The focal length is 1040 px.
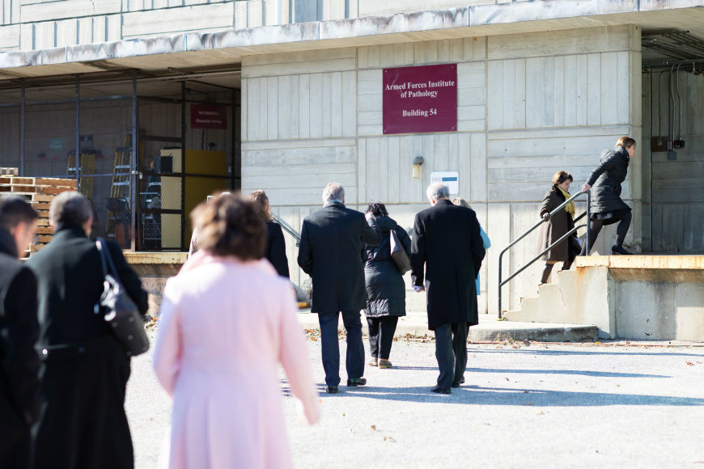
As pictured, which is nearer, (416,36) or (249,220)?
(249,220)

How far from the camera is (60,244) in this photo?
15.9 ft

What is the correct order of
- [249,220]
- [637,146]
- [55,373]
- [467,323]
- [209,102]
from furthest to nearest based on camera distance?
[209,102], [637,146], [467,323], [55,373], [249,220]

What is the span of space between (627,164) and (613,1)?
2391mm

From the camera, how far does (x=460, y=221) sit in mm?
9125

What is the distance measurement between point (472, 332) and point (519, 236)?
305 centimetres

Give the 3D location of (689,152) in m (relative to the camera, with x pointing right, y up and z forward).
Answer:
(5.91, 1.44, 18.27)

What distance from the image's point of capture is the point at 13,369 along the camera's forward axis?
12.7 ft

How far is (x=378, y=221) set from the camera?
1043 centimetres

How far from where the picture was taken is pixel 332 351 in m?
9.09

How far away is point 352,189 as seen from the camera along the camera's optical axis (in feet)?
56.9

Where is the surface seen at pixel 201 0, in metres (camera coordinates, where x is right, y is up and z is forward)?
(-2.62, 4.09, 18.17)

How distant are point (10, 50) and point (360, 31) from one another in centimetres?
750

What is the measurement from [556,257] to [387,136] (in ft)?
12.5

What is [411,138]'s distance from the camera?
16891 mm

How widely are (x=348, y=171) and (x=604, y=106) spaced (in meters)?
4.34

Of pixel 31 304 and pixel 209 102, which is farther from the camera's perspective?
pixel 209 102

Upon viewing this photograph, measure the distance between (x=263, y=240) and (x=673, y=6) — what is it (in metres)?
12.0

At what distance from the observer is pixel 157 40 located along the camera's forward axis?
17703mm

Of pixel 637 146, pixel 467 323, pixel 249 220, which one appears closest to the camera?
pixel 249 220

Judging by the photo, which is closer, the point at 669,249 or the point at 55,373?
the point at 55,373

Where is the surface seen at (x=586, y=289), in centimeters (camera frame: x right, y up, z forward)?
(317, -75, 1409)

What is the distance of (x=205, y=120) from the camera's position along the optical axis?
2194cm
